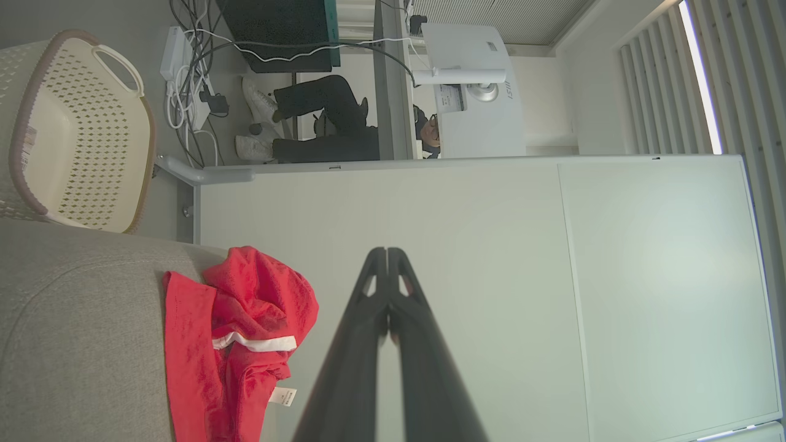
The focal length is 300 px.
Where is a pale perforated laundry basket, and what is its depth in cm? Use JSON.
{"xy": [77, 129], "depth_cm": 53.8}
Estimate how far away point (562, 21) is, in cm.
244.3
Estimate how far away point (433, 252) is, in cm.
93.8
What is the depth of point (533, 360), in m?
0.925
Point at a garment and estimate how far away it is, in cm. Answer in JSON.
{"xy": [252, 310], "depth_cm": 38.0}
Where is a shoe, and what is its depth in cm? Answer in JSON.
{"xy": [255, 149], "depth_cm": 155.4}
